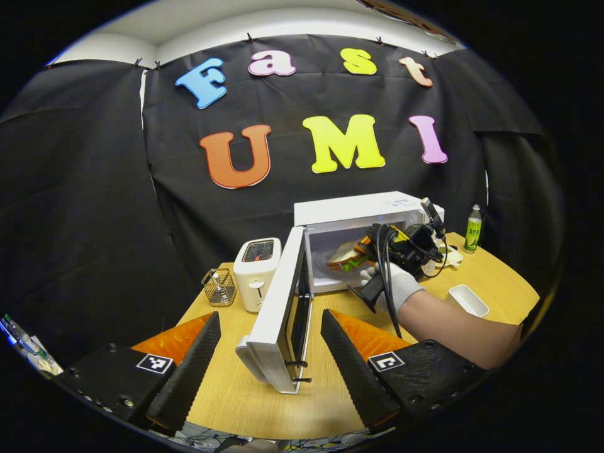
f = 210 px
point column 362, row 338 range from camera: 10.2 cm.
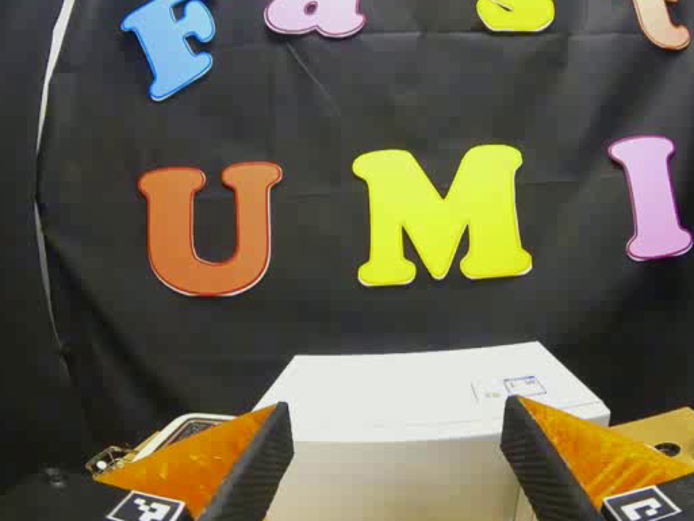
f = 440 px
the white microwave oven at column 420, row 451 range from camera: 38.5 cm.
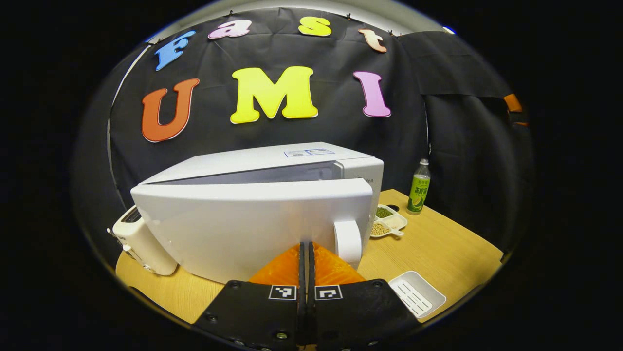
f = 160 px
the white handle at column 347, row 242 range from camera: 11.9 cm.
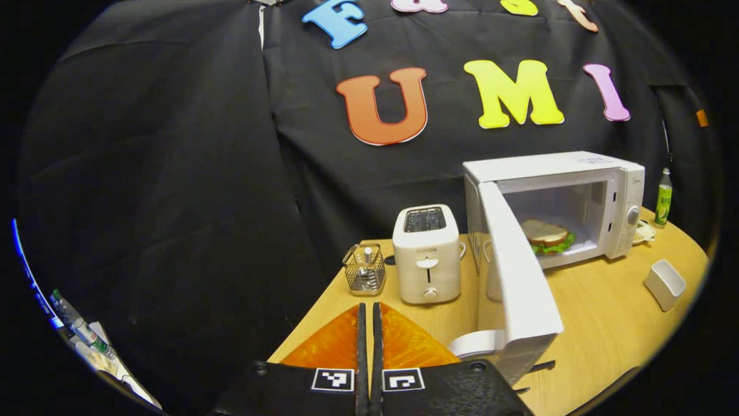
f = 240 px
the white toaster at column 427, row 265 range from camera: 36.9 cm.
